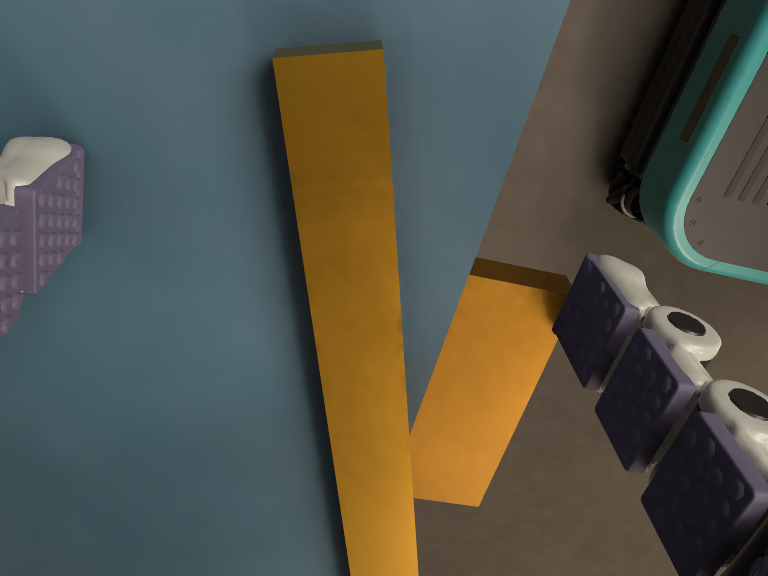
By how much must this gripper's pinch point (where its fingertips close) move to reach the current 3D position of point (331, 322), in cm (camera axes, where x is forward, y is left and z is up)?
(0.1, 0.2, -1.6)

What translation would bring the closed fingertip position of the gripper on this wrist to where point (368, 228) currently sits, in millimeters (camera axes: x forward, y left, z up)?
(-11, -6, 4)

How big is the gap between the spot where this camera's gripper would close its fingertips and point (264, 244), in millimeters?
17

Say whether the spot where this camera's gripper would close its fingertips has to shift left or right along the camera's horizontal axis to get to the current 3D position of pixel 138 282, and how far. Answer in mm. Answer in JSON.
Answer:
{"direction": "left", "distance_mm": 47}

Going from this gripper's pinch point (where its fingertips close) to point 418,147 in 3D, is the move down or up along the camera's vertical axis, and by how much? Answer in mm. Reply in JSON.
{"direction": "up", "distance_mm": 21}

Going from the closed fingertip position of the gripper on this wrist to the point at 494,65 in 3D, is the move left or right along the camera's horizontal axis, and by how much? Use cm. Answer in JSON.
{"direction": "right", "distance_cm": 3.2}

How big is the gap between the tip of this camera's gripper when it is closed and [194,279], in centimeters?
3.5

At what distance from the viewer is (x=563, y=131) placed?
1.090 metres

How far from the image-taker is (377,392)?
16.2 centimetres

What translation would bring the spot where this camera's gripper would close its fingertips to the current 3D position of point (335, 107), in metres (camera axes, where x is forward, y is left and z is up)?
(-0.024, -0.001, 0.026)

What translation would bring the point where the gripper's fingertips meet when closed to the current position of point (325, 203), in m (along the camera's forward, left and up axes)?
(-0.014, 0.002, 0.009)

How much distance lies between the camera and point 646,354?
0.409 ft

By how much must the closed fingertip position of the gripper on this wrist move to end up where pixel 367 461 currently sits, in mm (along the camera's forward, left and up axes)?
(24, -5, -53)

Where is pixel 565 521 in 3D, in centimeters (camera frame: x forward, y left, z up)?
(159.5, -43.4, -55.8)

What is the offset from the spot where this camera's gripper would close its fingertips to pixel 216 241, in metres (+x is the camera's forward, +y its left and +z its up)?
(0.000, 0.028, 0.002)

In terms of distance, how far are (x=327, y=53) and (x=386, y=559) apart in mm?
143

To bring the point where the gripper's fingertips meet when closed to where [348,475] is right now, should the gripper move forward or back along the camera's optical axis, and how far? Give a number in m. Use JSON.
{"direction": "forward", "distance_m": 0.027}

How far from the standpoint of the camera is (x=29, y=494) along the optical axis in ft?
0.615

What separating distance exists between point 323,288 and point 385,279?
0.014 meters
